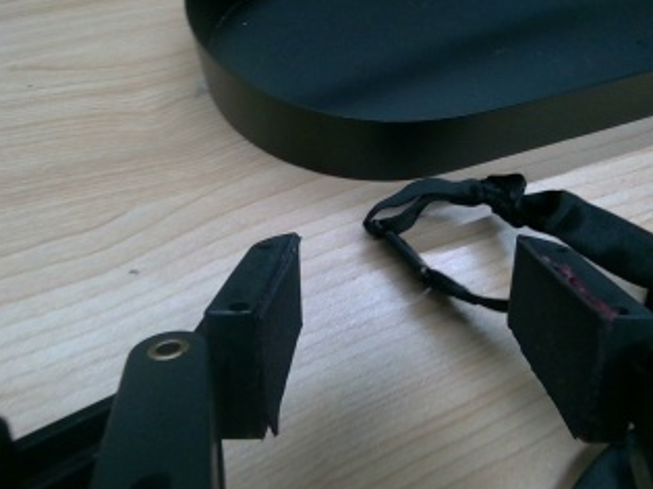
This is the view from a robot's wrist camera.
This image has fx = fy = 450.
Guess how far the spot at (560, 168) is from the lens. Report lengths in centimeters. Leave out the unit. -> 17.0
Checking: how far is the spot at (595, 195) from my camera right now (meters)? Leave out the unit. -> 0.163
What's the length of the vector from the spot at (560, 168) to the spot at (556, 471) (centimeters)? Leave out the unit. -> 11.1
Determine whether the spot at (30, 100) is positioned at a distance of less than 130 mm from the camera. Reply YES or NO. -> NO
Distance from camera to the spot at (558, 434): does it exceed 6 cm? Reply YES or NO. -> YES
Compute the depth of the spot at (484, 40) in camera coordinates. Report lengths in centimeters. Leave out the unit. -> 21.0
